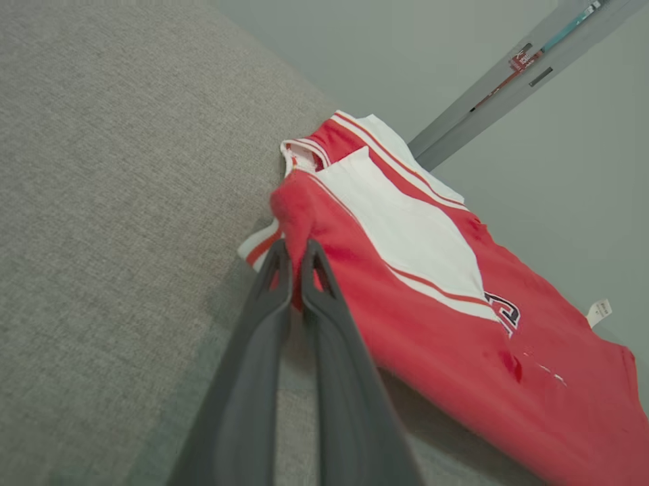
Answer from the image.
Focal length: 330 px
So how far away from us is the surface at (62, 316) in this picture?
9.8 cm
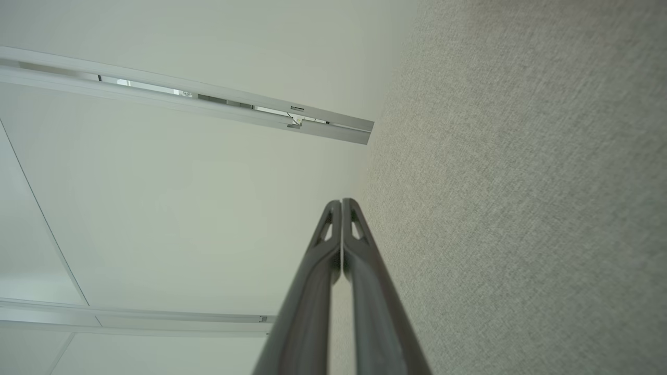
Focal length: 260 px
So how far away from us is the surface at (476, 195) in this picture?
18.1 cm
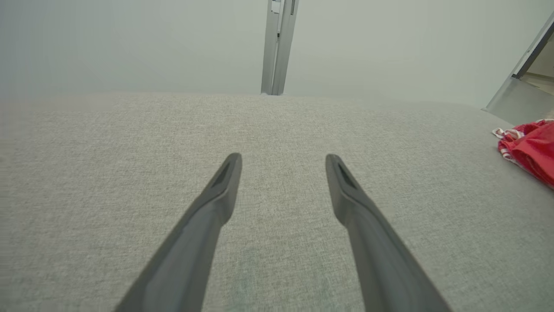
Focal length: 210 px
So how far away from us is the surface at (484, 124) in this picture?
41.0 cm
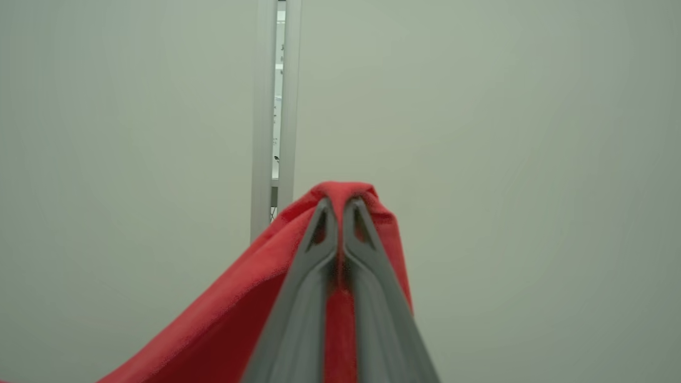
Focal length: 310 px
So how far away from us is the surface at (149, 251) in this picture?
63.3 cm
